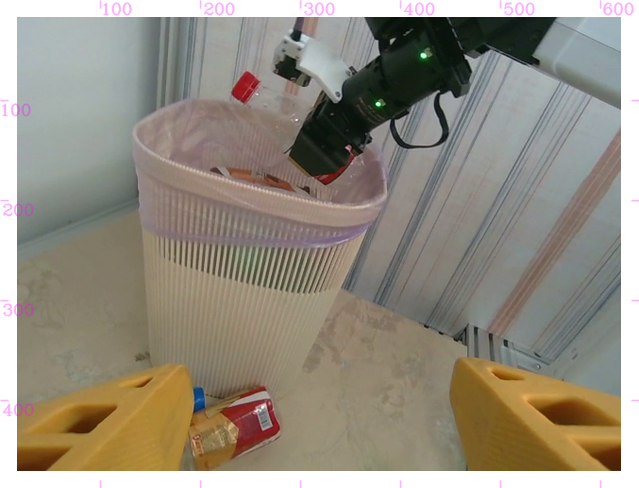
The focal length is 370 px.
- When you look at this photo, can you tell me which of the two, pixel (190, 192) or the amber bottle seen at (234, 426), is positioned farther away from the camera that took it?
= amber bottle seen at (234, 426)
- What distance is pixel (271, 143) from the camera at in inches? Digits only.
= 20.0
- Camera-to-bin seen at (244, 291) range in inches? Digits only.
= 14.0
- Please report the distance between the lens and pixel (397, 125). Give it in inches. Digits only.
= 24.9
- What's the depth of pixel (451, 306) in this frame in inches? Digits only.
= 28.7
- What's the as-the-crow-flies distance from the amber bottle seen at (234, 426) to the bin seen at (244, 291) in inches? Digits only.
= 5.5
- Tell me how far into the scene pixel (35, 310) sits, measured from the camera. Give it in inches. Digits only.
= 19.4
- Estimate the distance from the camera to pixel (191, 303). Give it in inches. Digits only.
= 14.6
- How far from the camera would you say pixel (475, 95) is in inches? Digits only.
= 22.6
